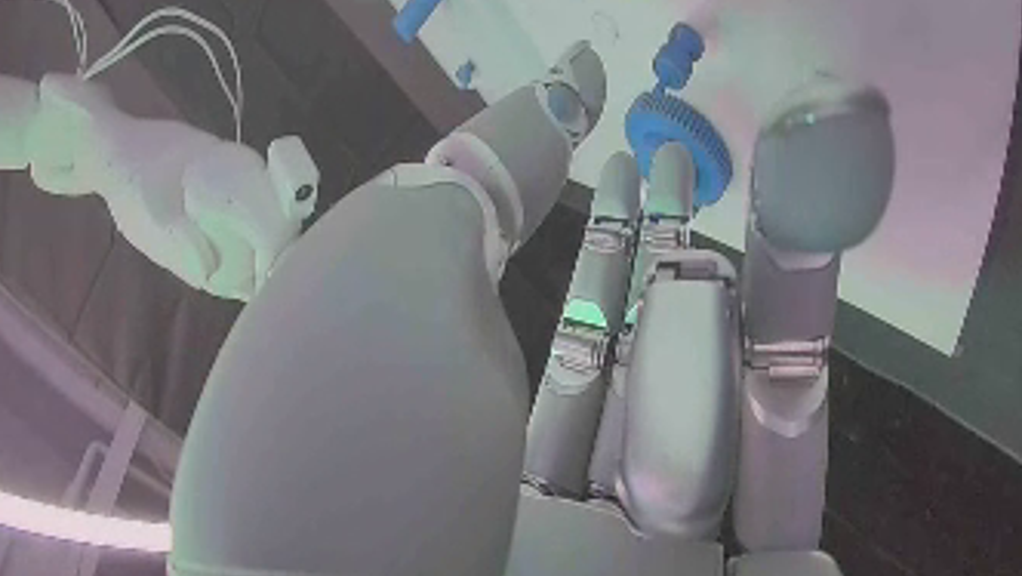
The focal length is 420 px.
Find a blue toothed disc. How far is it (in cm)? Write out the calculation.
Location: (657, 118)
Endpoints: (625, 117), (731, 173)
Span in pixels = √((731 - 625)² + (173 - 117)²) = 120 px
Physical span ≈ 5.5 cm
Depth = focal length · physical span / span in pixels = 420 · 5.5 / 120 = 19.2 cm
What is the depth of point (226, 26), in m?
1.015
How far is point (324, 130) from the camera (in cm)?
122.3
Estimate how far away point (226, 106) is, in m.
1.020
